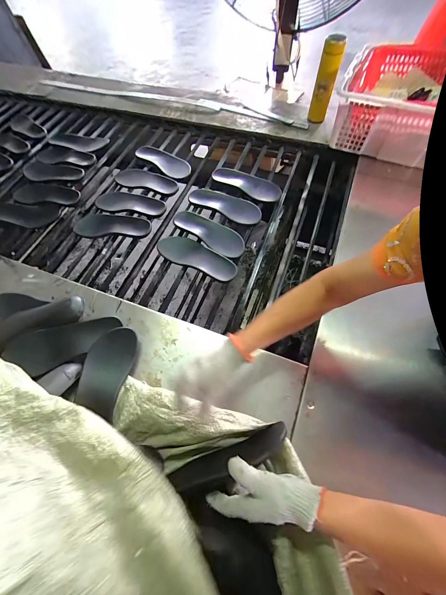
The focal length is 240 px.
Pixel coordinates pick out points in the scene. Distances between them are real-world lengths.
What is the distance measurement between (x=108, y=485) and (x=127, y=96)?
1.38 m

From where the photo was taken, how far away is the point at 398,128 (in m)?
0.71

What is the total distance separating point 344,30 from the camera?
1.84 m

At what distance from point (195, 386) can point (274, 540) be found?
258mm

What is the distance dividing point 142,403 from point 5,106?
1.64 m

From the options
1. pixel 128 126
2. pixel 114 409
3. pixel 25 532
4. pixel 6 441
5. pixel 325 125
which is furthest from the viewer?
pixel 128 126

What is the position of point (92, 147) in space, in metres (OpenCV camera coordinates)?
(-0.514, -0.592, 0.964)

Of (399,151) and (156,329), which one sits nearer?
(156,329)

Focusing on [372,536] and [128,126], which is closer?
[372,536]

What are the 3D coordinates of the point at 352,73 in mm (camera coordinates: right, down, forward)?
(388, -672, 733)

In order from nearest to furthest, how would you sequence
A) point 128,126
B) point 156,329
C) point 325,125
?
1. point 156,329
2. point 325,125
3. point 128,126

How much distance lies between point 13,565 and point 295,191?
1.26 metres

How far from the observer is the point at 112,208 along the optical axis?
2.671 feet

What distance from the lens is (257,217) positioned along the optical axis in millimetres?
755

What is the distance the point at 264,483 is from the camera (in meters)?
0.35

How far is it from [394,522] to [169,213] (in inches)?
33.03

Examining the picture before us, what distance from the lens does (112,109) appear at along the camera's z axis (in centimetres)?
106.0

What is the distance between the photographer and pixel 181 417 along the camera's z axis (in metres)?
0.47

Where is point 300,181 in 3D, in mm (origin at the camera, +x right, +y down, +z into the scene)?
(341, -511, 1075)

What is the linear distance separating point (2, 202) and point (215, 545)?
110.8cm

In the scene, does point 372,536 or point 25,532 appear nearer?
point 25,532

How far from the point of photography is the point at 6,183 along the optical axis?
0.93m

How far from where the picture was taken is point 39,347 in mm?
525
